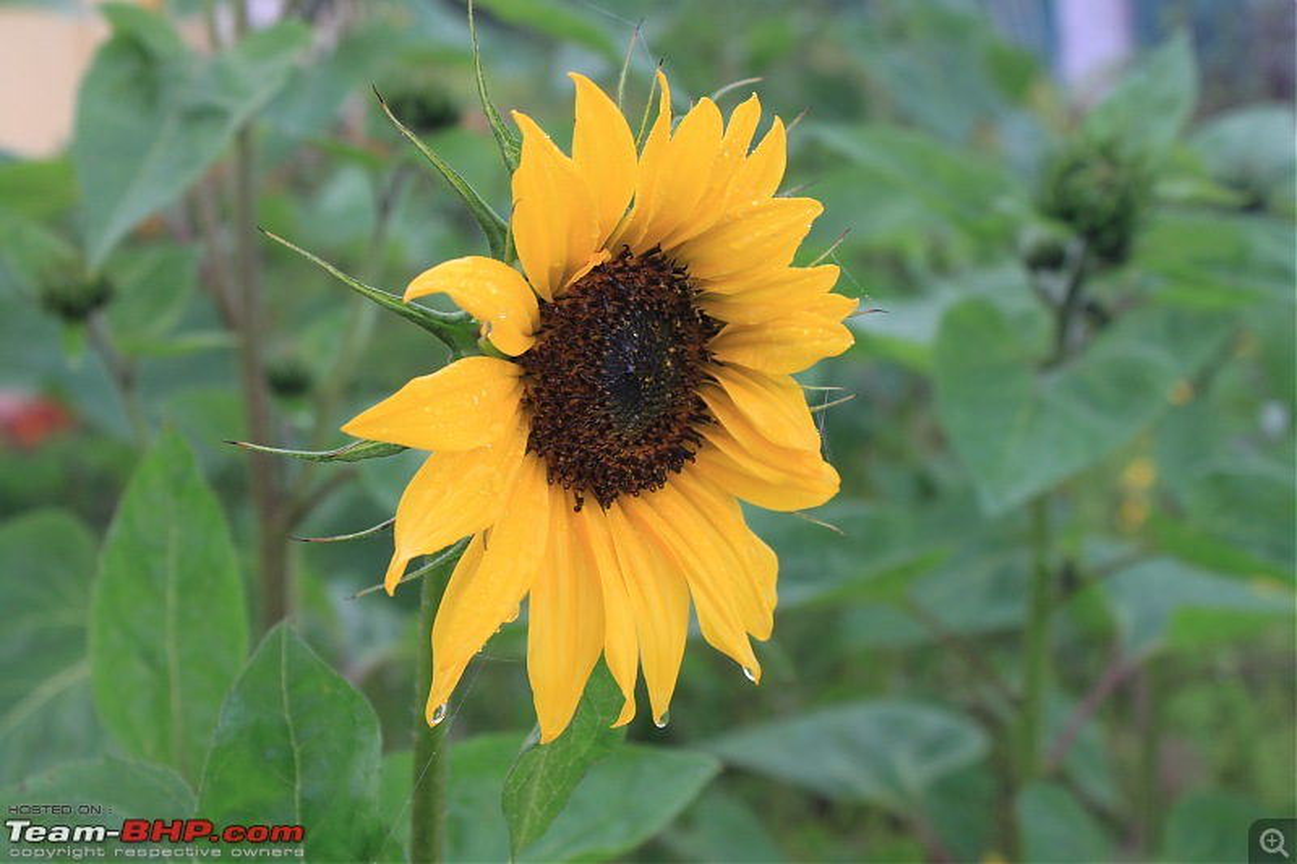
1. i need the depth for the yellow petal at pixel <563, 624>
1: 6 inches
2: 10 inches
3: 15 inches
3
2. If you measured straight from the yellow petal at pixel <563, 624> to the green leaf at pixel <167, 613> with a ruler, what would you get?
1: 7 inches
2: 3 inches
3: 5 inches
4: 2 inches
3
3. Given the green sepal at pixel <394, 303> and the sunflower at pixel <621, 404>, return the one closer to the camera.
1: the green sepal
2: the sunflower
1
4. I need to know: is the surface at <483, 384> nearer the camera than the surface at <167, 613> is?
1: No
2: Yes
2
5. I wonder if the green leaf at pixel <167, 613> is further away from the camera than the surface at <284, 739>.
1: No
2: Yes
2
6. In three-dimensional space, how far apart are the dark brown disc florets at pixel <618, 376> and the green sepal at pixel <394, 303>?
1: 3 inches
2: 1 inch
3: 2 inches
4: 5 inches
1
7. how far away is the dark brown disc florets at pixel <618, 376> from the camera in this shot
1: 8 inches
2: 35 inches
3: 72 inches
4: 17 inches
4
